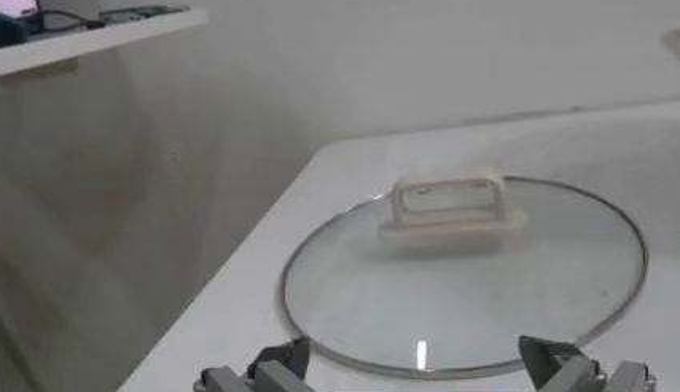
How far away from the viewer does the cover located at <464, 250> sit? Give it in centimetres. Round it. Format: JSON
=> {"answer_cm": 41}
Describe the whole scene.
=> A round glass lid with a metal rim and a pale handle lies on a white table next to a plain wall. The two dark gripper fingers show at the bottom edge of the picture. At the upper left, part of a white shelf or surface holds some dark items and a cable.
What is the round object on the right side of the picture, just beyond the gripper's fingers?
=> A glass pot lid
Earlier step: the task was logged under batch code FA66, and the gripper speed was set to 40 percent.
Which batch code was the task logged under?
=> The task was logged under batch code FA66.
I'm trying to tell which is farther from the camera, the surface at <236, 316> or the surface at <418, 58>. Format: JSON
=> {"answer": "surface at <418, 58>"}
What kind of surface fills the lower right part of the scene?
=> It is a plain white tabletop.
